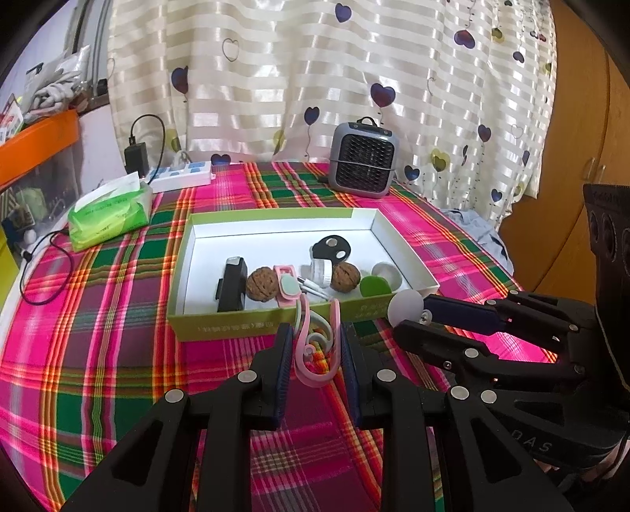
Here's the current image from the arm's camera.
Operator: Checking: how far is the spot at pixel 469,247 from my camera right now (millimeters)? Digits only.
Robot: 361
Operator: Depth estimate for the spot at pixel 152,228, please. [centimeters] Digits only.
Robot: 28.0
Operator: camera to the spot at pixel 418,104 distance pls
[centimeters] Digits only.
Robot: 46.4
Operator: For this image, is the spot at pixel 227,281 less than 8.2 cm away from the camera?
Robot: No
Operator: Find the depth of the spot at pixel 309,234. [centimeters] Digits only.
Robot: 30.6
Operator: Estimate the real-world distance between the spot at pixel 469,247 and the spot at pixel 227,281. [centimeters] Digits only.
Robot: 38.5
